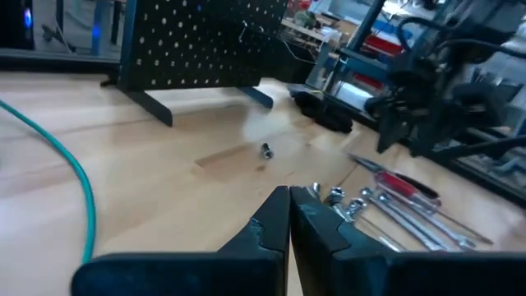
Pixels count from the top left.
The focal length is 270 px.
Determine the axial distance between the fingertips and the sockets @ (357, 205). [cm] Approx. 14.9 centimetres.
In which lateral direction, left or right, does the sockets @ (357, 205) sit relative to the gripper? Hmm, right.
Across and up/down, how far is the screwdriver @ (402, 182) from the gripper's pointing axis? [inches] The gripper should go 7.8 inches right and 5.0 inches down.
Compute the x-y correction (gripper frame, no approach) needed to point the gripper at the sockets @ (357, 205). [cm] Aligning the claw with the sockets @ (357, 205) in the tool frame takes 8.7 centimetres right and 9.6 centimetres down.
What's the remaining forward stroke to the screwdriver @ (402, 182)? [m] Roughly 0.266 metres.
